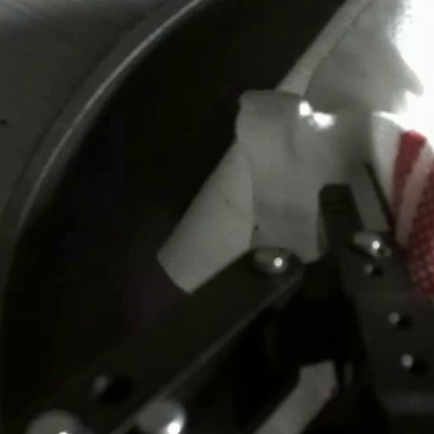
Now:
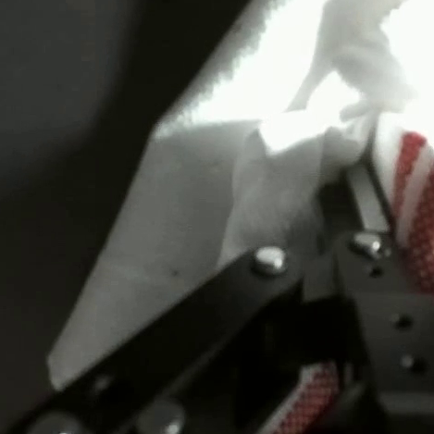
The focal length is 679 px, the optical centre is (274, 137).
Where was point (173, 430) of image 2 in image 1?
on the gripper
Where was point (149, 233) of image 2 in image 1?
hidden
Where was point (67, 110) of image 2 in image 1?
hidden
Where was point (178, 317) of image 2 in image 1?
on the gripper
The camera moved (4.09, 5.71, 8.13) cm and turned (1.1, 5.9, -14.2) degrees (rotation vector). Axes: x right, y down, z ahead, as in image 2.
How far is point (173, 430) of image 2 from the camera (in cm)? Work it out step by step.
In image 1: it moves with the camera, so can't triangulate
Depth by eye ≈ 8.4 cm
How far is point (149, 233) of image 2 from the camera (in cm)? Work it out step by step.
In image 1: hidden, so can't triangulate
Depth by eye ≈ 17.0 cm
